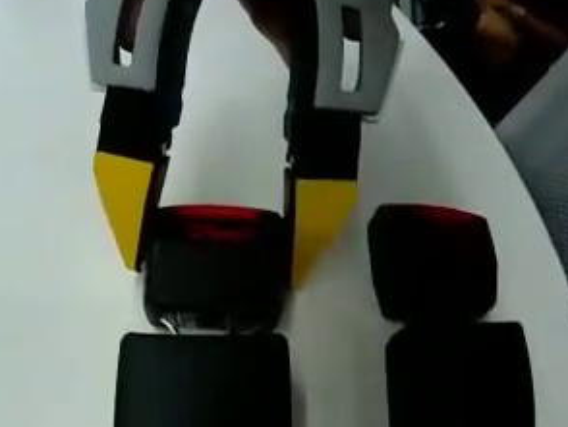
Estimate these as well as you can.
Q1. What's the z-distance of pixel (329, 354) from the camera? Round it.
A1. About 15 cm.

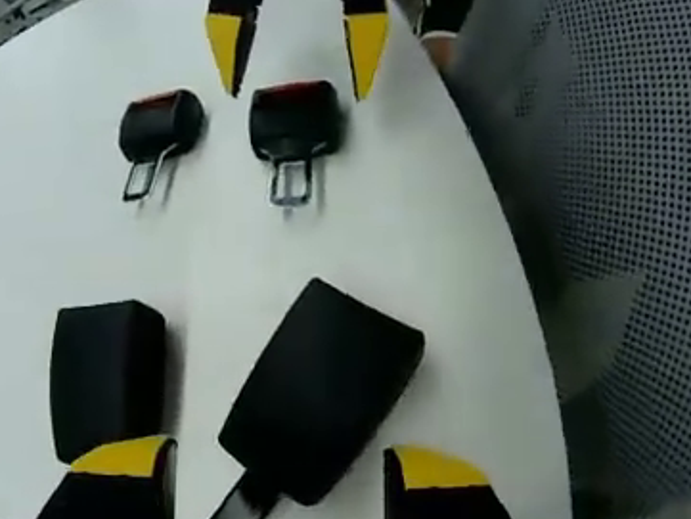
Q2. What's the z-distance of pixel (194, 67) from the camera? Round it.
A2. About 28 cm.

